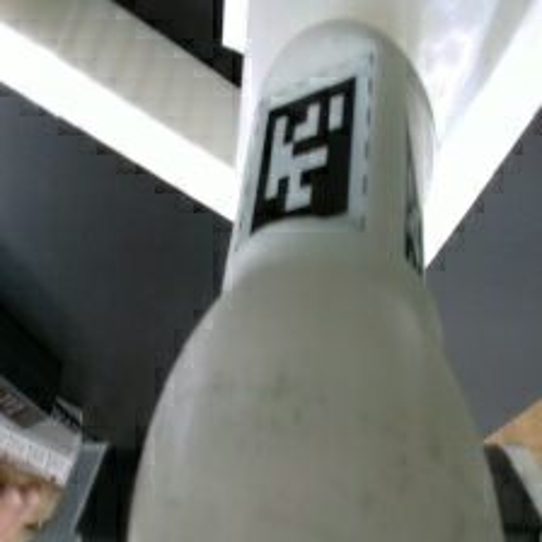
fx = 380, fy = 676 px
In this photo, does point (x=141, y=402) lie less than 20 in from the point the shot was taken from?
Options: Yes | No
Yes
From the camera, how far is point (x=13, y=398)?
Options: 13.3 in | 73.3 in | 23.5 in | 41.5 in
13.3 in
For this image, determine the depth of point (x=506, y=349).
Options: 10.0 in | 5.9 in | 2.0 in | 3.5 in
10.0 in
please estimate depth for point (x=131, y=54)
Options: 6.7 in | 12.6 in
6.7 in
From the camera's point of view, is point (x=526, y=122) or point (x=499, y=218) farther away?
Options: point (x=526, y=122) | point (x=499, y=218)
point (x=499, y=218)
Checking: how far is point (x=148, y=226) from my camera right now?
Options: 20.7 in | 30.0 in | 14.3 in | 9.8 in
9.8 in
